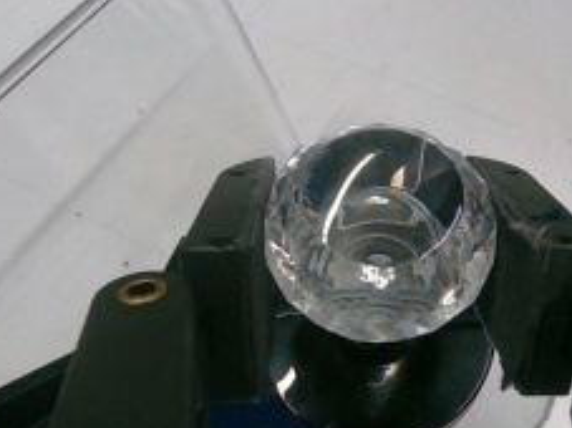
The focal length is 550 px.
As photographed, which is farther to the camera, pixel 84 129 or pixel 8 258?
pixel 84 129

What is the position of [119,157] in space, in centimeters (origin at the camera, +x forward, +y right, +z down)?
(22.8, -6.6, -2.3)

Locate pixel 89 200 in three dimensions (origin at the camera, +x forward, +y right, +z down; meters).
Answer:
(0.218, -0.075, -0.005)

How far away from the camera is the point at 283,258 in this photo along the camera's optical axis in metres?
0.094

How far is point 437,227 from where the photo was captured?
9.7 cm

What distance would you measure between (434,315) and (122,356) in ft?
0.166

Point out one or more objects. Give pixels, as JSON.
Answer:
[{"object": "clear-knobbed stamp", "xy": [379, 240]}]

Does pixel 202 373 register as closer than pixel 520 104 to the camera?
Yes

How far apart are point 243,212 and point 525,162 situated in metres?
0.164

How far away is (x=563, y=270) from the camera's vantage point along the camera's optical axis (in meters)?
0.076

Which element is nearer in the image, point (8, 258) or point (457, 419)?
point (457, 419)

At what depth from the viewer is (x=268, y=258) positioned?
3.68 inches

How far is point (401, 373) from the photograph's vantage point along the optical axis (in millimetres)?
111

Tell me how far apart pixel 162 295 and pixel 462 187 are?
0.055 meters

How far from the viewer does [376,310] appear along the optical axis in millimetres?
90

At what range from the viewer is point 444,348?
0.112m

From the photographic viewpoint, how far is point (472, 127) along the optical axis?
0.747ft
